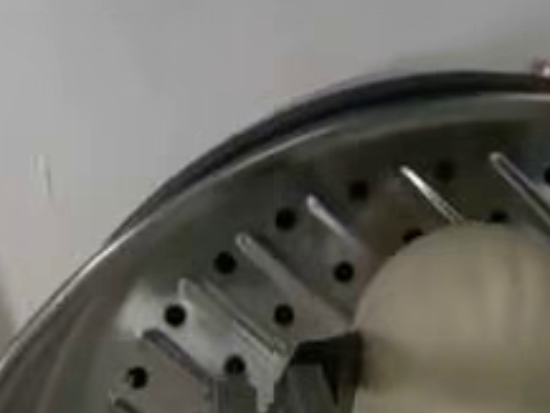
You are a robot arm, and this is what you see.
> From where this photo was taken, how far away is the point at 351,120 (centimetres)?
Approximately 21.0 cm
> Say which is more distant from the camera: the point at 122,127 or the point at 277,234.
The point at 122,127
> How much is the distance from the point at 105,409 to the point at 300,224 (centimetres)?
Approximately 8.5 cm
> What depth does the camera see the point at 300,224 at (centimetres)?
Approximately 26.7 cm
